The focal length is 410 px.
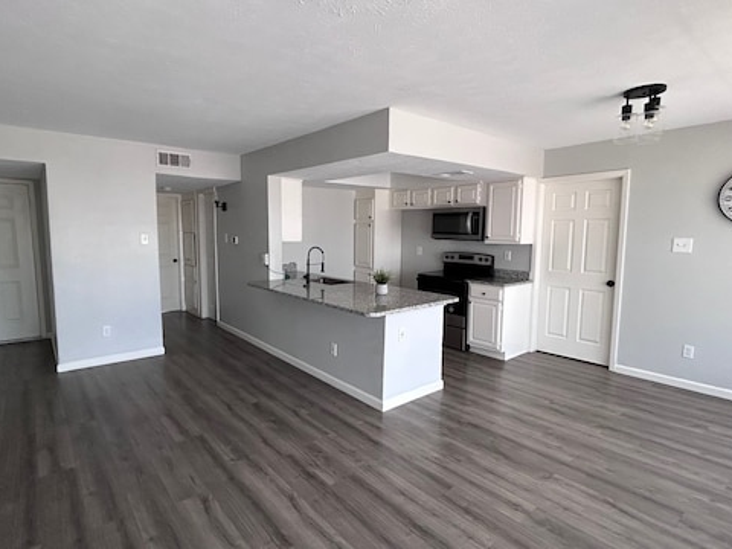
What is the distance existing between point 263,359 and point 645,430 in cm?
360

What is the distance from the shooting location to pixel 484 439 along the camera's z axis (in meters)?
3.07

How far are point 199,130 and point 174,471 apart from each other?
9.75ft

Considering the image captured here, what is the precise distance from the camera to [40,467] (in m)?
2.48

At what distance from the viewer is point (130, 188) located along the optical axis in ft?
14.3

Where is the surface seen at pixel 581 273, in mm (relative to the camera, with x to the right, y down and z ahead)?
(2425, -9, 4896)

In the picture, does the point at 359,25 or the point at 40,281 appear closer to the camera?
the point at 359,25

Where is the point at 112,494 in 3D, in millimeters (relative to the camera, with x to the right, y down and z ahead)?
(-1455, 1258, 2262)

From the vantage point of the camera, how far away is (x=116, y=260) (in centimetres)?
434

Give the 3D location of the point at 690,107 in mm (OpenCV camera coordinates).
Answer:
(2493, -1296, 3405)

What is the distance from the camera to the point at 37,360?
14.6ft

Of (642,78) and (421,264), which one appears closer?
(642,78)

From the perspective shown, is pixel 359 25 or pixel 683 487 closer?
pixel 359 25

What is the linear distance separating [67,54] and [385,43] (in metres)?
1.70

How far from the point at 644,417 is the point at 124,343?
510 cm

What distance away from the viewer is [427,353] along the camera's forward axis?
3850 mm

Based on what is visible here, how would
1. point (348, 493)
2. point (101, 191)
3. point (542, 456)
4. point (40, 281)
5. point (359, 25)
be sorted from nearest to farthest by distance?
1. point (359, 25)
2. point (348, 493)
3. point (542, 456)
4. point (101, 191)
5. point (40, 281)

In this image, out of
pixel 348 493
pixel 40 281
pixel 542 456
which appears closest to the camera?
pixel 348 493

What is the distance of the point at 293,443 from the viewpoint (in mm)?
2913

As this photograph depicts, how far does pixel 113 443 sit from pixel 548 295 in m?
4.73

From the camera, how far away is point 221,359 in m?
4.66

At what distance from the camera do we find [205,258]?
6.55m

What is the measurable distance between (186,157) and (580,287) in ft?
15.8
